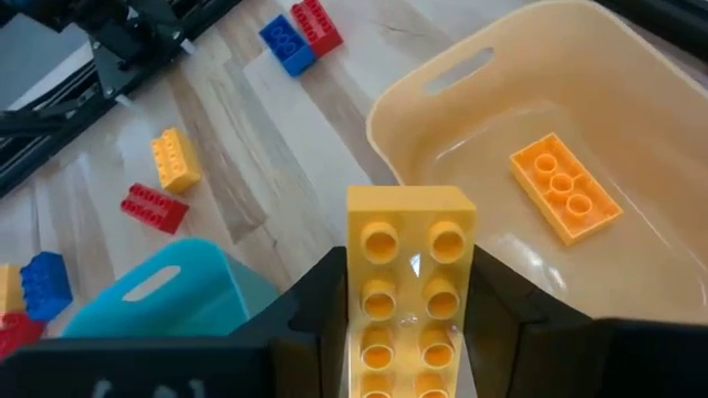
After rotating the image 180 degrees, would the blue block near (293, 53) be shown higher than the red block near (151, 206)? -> no
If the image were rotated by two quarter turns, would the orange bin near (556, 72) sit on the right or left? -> left
